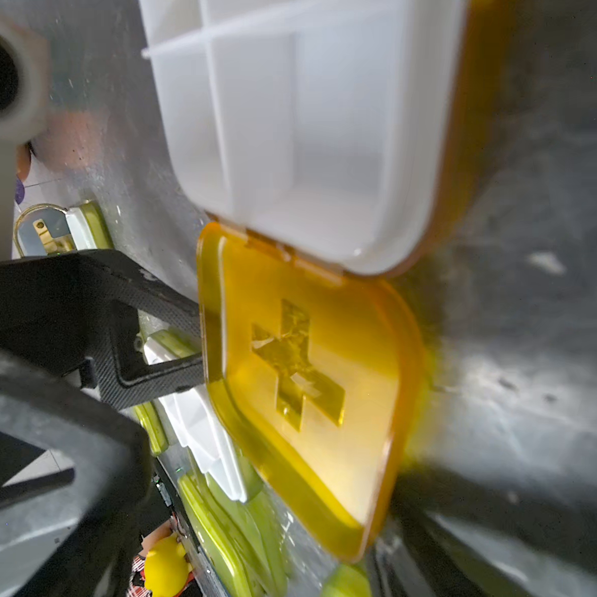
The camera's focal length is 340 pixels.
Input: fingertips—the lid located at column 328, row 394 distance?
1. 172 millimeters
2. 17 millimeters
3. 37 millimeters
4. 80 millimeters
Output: 3.
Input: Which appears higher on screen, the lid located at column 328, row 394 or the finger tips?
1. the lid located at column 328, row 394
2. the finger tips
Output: 1.
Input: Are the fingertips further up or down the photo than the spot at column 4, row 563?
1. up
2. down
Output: 1.
